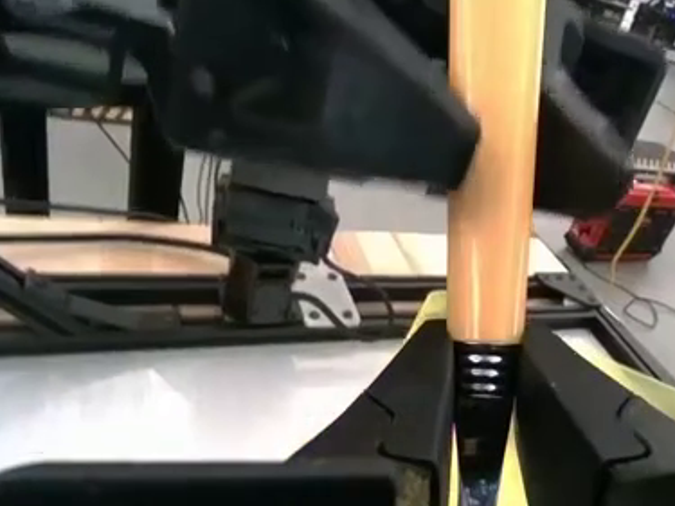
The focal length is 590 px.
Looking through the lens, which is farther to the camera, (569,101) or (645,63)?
(645,63)

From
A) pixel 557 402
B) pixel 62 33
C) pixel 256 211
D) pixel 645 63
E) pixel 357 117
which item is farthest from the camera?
pixel 256 211

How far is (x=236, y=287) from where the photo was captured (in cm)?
47.2

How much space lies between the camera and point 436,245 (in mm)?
677

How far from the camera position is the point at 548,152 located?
11.5cm

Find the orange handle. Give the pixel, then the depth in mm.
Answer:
(490, 121), 86 mm

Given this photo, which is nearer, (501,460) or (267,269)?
(501,460)

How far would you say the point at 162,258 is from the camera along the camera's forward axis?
542 millimetres

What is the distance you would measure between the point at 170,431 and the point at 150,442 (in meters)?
0.015

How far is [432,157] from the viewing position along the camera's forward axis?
0.091 metres

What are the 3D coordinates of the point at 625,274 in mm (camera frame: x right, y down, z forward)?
(1277, 97, 2432)

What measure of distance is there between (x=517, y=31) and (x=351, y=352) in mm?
442

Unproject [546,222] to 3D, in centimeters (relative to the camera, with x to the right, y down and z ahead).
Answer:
(101.0, -14.8, 270.9)

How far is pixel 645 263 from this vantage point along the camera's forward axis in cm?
255.4

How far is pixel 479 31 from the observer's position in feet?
0.270

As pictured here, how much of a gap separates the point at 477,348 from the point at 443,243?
603mm

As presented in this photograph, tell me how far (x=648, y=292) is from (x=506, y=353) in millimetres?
2605

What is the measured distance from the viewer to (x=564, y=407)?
0.227 feet
